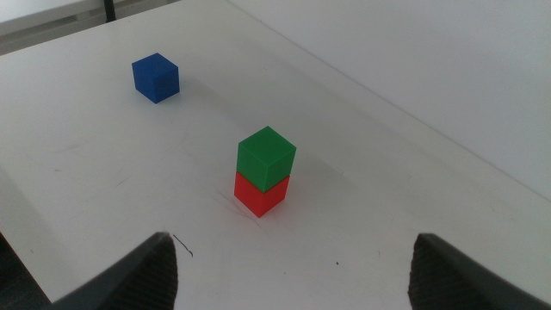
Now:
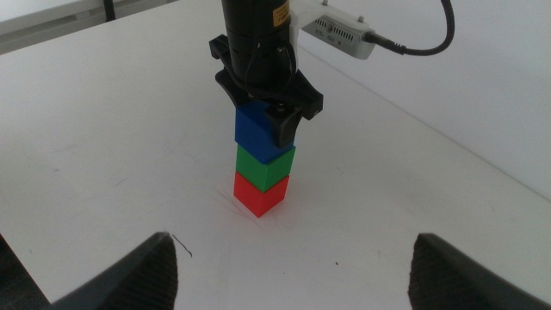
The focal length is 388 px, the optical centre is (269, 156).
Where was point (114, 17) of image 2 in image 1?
[114, 18]
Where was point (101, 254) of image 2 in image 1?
[101, 254]
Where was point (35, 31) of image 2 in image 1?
[35, 32]
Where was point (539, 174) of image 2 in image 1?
[539, 174]
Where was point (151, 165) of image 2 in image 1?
[152, 166]
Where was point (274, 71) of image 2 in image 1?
moved
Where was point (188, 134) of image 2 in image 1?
[188, 135]
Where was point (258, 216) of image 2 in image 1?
[259, 216]
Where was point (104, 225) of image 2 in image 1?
[105, 225]
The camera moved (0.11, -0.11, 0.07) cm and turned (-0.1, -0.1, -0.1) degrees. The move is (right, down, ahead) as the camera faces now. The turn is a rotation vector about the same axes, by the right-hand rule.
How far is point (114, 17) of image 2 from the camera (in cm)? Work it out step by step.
In image 1: (114, 18)
Lens distortion: small
With the camera's turn undone = (114, 18) rotated by (0.1, 0.1, 0.1) degrees = (115, 17)
Disparity in x = 115 − 114 = 1 px, too small to triangulate
Estimated depth ≈ 88.1 cm
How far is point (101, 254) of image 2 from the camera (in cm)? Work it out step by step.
In image 1: (101, 254)
Lens distortion: small
With the camera's turn undone = (101, 254) rotated by (0.1, 0.1, 0.1) degrees = (102, 253)
Disparity in x = 102 − 101 = 1 px, too small to triangulate
Estimated depth ≈ 44.5 cm
